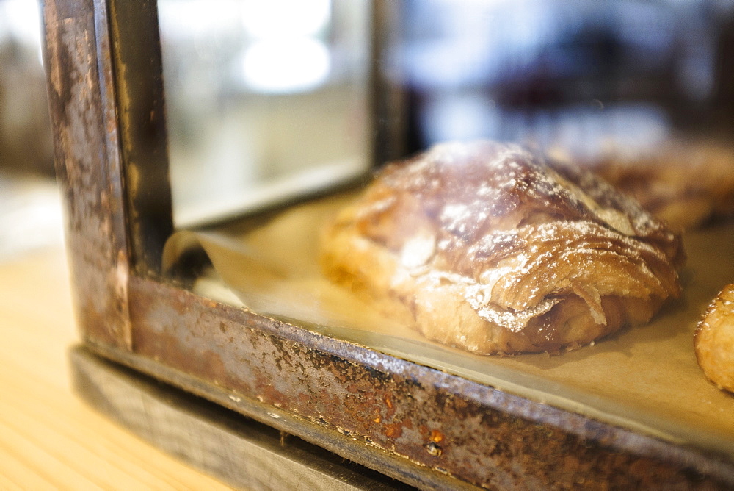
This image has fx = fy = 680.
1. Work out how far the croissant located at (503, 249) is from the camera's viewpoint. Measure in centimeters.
23.9 cm
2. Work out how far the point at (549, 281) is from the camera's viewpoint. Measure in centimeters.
22.6 cm
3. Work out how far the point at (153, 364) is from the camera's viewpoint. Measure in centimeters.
26.1 cm
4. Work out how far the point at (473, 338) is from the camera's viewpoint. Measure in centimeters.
22.5 cm
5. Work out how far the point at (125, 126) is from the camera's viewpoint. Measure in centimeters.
24.6 cm
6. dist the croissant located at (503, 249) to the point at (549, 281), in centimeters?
2.1 cm
